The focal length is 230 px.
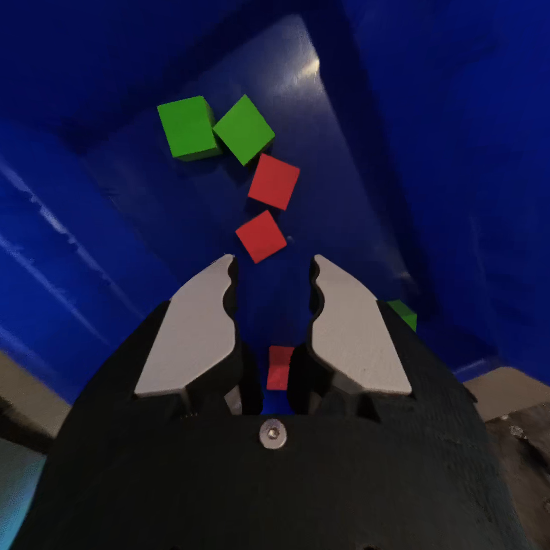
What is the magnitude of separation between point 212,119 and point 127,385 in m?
0.141

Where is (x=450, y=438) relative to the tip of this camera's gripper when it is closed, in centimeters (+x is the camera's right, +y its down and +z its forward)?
(4.0, 4.6, -9.2)

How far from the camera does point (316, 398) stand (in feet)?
0.655

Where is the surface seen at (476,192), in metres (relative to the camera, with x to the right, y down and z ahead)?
(0.104, -0.043, 0.120)

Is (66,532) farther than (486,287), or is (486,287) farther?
(486,287)

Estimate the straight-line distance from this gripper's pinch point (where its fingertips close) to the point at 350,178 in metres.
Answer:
0.082

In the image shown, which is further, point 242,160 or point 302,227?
point 302,227

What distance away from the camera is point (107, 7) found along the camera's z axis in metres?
0.096

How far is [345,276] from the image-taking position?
0.106 m

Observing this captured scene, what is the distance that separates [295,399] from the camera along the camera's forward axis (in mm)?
211

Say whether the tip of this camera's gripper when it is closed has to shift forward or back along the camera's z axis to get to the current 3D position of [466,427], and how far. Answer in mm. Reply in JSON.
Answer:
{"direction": "back", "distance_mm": 90}

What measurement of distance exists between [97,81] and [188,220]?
85 millimetres

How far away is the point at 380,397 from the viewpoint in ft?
0.198

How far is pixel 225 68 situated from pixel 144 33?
43mm

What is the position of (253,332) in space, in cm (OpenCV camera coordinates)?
(-1.9, 5.2, 20.6)

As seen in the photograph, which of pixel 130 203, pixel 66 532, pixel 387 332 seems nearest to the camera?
pixel 66 532

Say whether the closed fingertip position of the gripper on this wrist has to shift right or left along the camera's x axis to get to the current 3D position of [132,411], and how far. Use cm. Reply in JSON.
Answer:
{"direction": "left", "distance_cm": 3.5}

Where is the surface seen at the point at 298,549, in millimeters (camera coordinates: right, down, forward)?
(4, 43, 36)

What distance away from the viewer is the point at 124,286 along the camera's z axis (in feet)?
0.451

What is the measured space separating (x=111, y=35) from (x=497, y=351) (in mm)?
294

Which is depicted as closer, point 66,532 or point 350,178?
point 66,532

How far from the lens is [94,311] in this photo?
0.115 meters

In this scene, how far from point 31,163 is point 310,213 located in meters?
0.161

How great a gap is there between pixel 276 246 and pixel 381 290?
0.106m

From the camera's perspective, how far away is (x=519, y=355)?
5.89 inches

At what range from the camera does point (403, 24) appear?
0.106 meters

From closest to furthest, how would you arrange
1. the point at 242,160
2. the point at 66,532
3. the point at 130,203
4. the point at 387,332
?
the point at 66,532 < the point at 387,332 < the point at 242,160 < the point at 130,203
